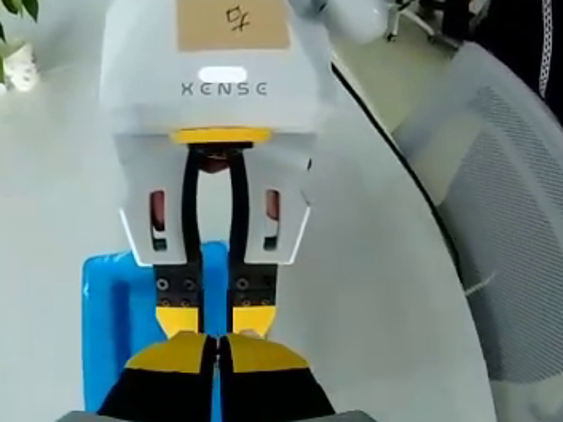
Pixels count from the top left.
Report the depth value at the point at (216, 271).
27.6 centimetres
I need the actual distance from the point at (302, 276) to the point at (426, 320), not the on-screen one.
13.2 centimetres
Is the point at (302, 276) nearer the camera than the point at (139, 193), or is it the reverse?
The point at (139, 193)
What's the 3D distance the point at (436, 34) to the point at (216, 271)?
229.9 centimetres
